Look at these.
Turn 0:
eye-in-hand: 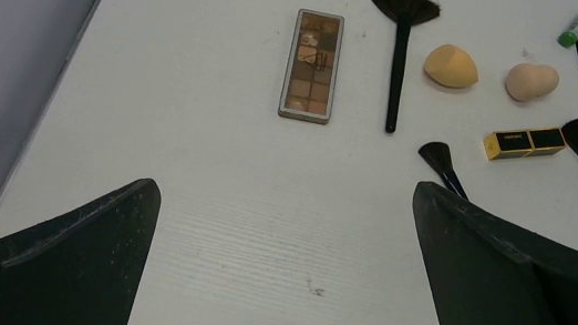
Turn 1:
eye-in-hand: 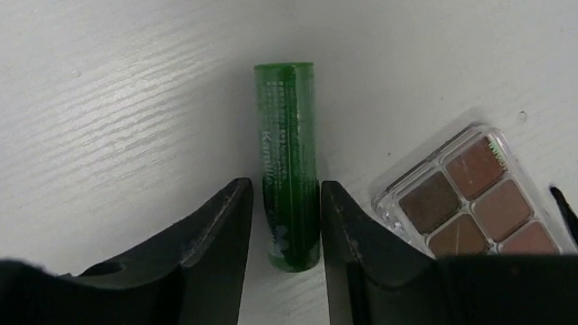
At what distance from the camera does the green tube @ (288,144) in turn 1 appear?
about 131 millimetres
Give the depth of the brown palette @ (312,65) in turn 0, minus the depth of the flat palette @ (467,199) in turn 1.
291 millimetres
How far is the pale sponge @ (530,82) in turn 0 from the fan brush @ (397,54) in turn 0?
about 137 millimetres
